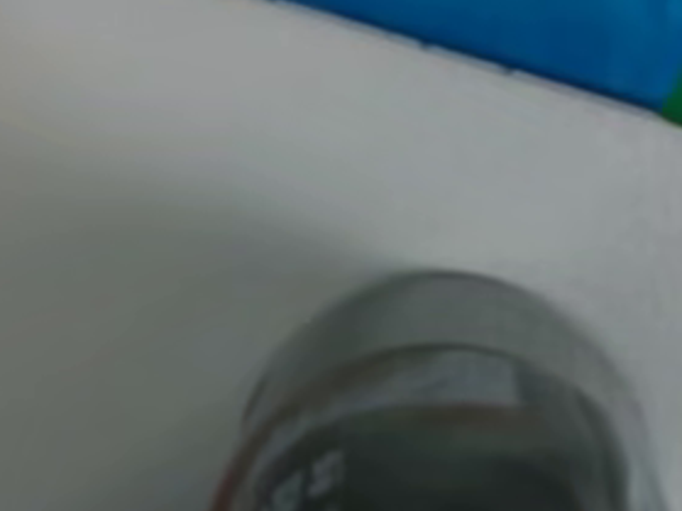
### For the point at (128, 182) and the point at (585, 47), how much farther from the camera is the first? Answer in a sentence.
The depth gap between the point at (585, 47) and the farther point at (128, 182) is 50 millimeters.

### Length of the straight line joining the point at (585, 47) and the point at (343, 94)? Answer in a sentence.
distance from the point at (585, 47) to the point at (343, 94) is roughly 49 millimeters

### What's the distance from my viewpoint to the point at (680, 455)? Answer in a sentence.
The camera depth at the point at (680, 455) is 168 millimeters.

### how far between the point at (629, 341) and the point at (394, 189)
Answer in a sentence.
A string stretched from the point at (629, 341) to the point at (394, 189) would measure 31 millimeters.

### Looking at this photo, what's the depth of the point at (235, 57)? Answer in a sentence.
From the lens, the point at (235, 57) is about 159 millimeters away.

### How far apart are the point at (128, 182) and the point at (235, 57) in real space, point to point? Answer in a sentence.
A straight line from the point at (128, 182) to the point at (235, 57) would be 18 millimeters long.

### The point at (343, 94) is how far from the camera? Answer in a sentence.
Measured from the camera, the point at (343, 94) is 159 millimeters away.

